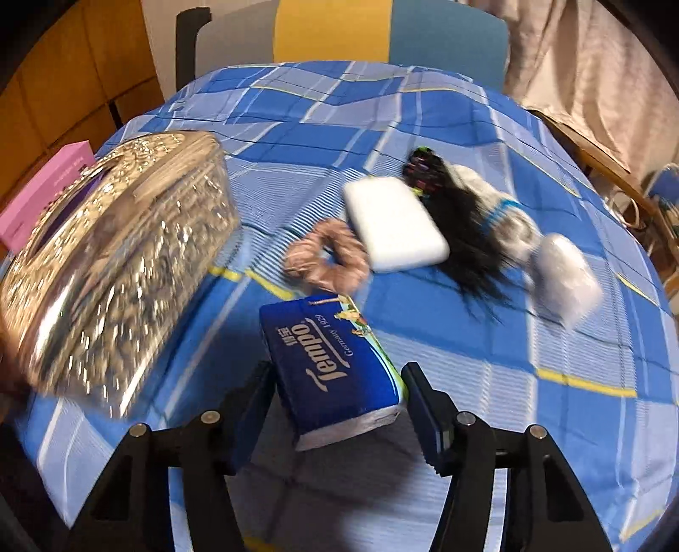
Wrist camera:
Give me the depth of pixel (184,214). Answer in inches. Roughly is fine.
5 inches
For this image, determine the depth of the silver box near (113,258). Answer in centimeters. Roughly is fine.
8 centimeters
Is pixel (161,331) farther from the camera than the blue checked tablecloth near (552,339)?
nope
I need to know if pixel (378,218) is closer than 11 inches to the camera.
yep
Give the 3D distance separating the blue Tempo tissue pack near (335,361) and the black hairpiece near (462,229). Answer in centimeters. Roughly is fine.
15 centimeters
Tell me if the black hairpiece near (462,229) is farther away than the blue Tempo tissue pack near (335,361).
yep
